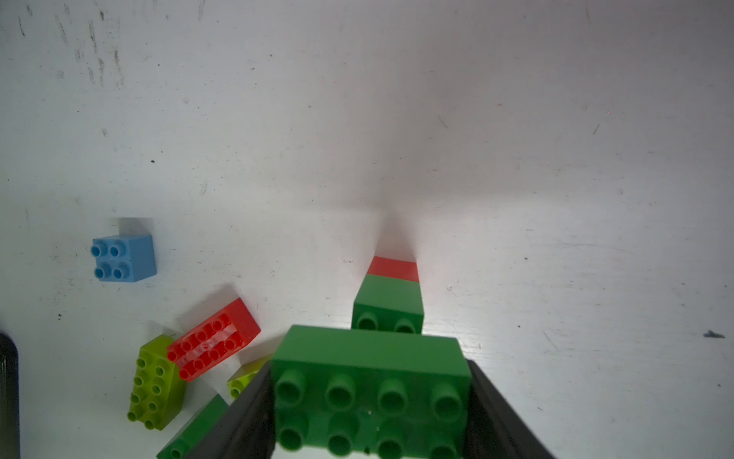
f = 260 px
1. Depth-wise, the spot at 408,185 or the spot at 332,389: which comes first?
the spot at 332,389
2. Find the depth of the spot at 394,83.
7 inches
3. Measure the straight-line distance from the spot at 244,74 to the spot at 394,83.
4 inches
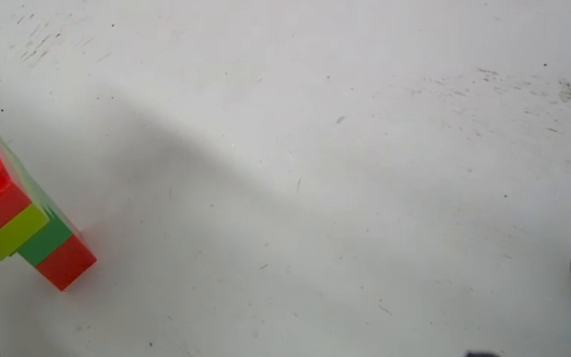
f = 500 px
4. Depth-wise, the spot at 491,231 or the spot at 418,85: which comes first?
the spot at 491,231
5. Find the depth of the spot at 331,101.
16 inches
6. Measure the straight-line distance from the spot at 241,144 to the spot at 500,116.
8 inches
